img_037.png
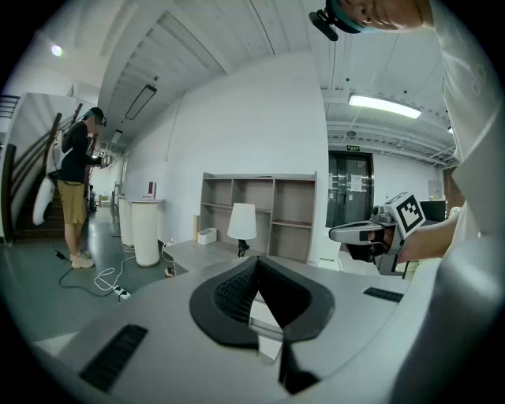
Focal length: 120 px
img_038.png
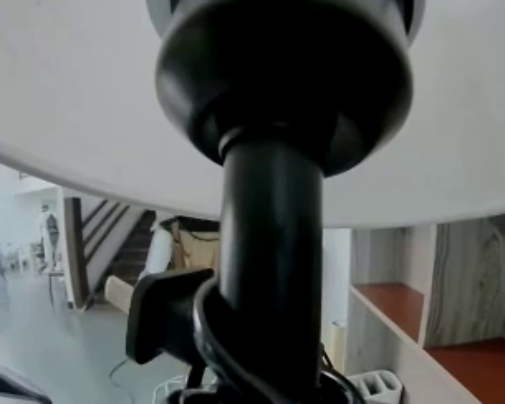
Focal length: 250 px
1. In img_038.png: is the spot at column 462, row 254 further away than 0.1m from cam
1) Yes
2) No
1)
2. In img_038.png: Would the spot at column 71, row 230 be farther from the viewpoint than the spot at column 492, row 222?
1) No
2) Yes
2)
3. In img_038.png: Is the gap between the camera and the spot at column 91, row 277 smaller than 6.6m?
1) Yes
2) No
1)
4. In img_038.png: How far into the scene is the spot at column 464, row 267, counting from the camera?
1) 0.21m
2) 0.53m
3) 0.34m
1)
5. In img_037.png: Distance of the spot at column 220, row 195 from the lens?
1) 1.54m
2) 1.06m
2)
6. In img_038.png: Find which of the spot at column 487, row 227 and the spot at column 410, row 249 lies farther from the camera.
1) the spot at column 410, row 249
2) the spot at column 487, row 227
1)
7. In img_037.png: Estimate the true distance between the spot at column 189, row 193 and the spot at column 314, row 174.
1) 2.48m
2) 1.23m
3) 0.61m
2)
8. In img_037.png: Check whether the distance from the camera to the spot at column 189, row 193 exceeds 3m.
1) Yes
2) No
2)
